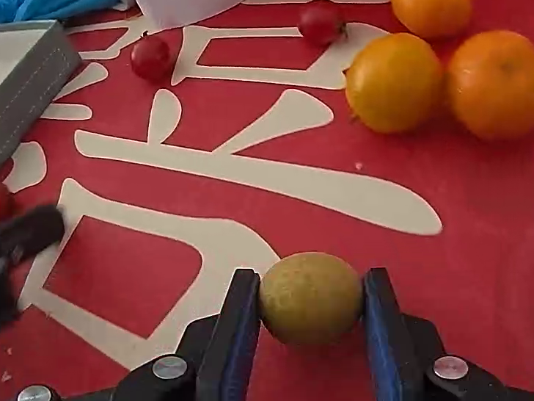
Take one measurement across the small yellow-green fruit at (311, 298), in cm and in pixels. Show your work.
Real span ≈ 2.4 cm
Opposite edges: (311, 252), (311, 345)
Apparent span = 345 - 252 = 93 px
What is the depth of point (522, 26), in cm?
19.0
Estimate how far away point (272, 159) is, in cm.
17.6
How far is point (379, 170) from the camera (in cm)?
16.1
